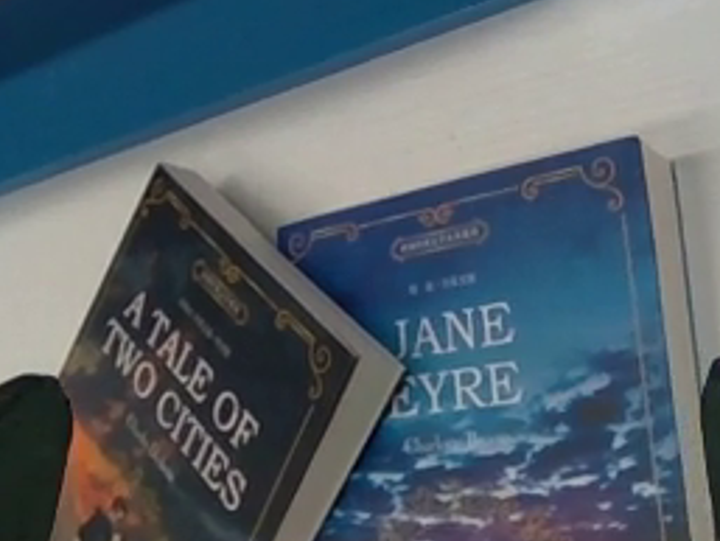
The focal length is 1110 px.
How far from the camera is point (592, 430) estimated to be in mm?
315

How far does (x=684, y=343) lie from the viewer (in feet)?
1.042

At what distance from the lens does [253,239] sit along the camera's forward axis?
0.390 metres

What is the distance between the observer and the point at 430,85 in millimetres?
403

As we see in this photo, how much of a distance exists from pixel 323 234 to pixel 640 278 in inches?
4.71

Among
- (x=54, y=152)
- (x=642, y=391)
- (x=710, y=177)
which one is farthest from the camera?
(x=54, y=152)

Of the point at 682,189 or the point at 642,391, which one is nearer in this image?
the point at 642,391

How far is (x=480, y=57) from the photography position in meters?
0.393

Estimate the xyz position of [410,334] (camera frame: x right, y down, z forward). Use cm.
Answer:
(1.7, 2.1, 35.8)

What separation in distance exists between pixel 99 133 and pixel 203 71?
6.2 centimetres

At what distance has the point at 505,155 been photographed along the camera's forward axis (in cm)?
38.0

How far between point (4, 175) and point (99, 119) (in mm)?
63

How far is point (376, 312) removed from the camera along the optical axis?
0.368 meters

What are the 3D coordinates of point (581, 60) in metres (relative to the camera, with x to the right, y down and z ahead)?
(0.075, -0.071, 0.369)

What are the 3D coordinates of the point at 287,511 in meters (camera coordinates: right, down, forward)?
(-0.022, 0.075, 0.351)

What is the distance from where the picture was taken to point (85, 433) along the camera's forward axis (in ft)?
1.436

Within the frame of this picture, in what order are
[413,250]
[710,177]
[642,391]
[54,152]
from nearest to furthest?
[642,391]
[710,177]
[413,250]
[54,152]

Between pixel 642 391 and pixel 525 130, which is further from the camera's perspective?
pixel 525 130

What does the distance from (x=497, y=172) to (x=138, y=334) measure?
0.511ft

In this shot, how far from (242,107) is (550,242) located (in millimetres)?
173

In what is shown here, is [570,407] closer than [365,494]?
Yes

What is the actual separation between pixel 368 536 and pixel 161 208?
14.8 cm

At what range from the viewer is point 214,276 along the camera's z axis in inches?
15.39
